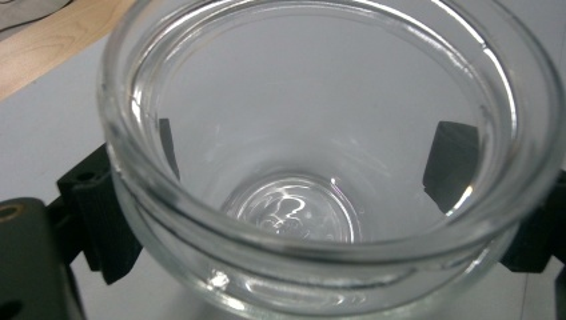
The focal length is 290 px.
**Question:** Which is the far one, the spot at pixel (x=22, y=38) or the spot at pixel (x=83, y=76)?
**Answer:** The spot at pixel (x=22, y=38)

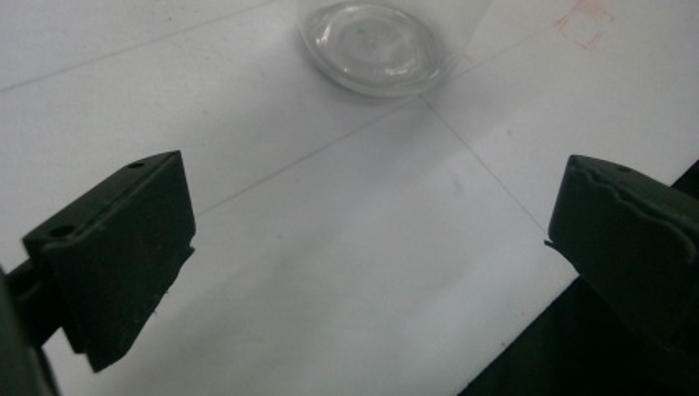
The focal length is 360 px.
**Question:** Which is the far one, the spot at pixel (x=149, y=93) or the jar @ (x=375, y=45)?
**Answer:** The jar @ (x=375, y=45)

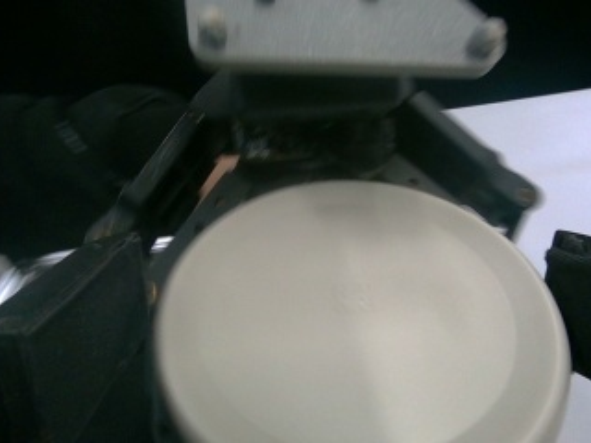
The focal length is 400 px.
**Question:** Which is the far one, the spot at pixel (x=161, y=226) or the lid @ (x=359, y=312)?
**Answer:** The spot at pixel (x=161, y=226)

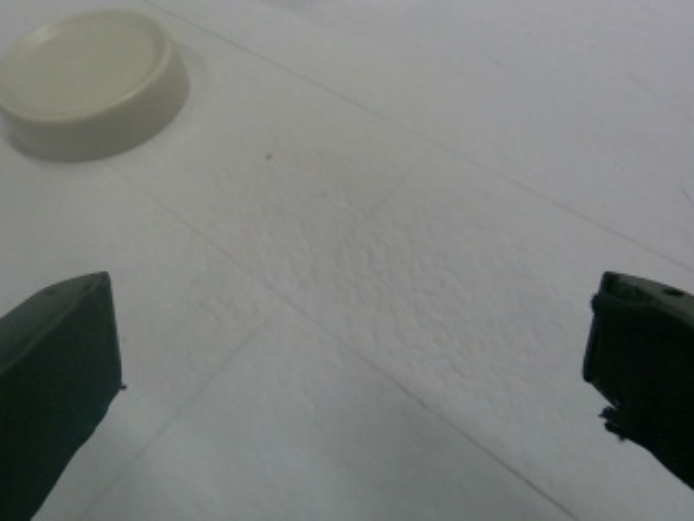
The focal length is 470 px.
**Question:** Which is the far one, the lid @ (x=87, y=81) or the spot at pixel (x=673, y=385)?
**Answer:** The lid @ (x=87, y=81)

